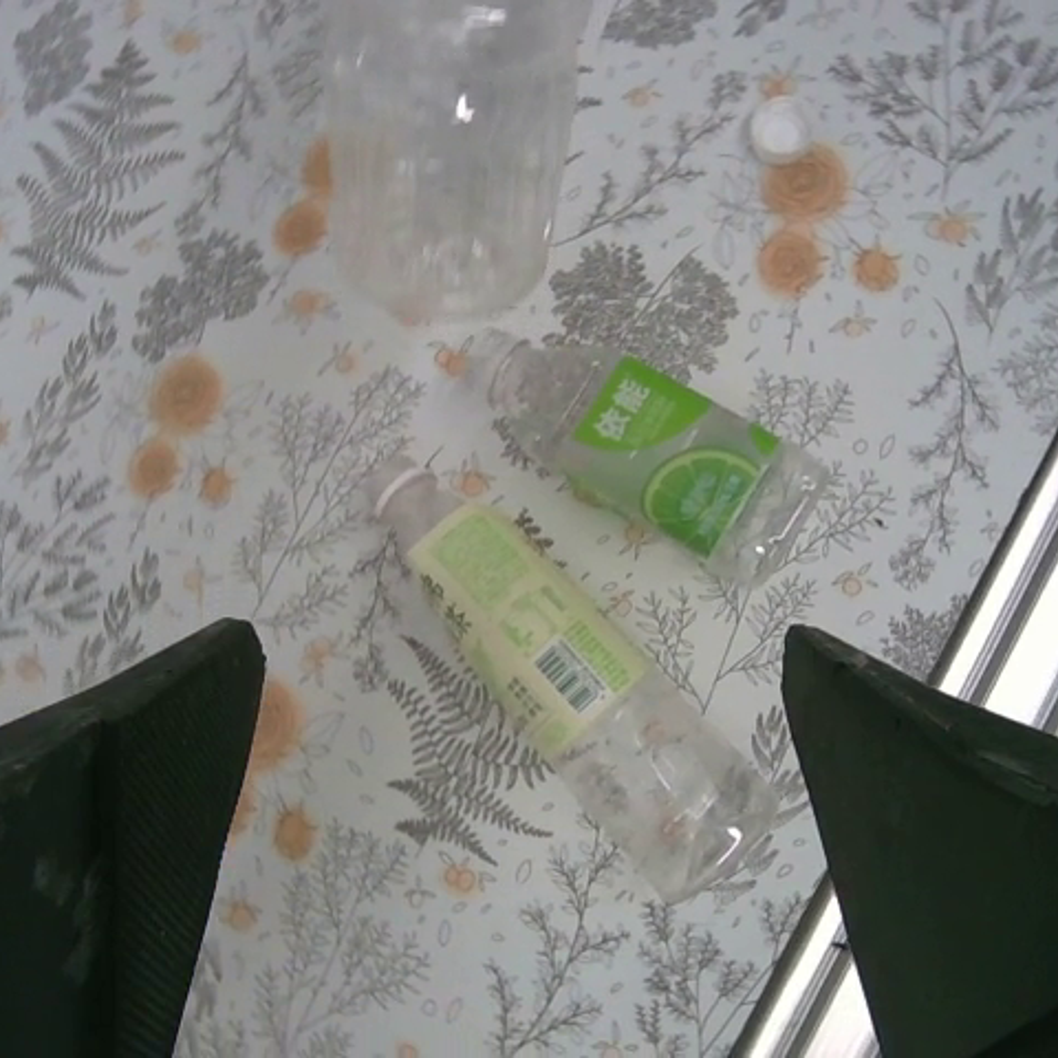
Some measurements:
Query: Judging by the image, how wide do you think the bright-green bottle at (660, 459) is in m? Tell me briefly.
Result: 0.059 m, roughly.
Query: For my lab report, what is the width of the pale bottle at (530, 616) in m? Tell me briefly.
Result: About 0.054 m, judging by the image.
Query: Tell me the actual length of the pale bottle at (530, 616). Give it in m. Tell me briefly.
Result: Best guess, 0.209 m.
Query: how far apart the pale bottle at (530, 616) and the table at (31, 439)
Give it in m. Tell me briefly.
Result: They're about 0.307 m apart.
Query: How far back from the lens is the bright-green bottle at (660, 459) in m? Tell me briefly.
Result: I'd estimate 0.341 m.
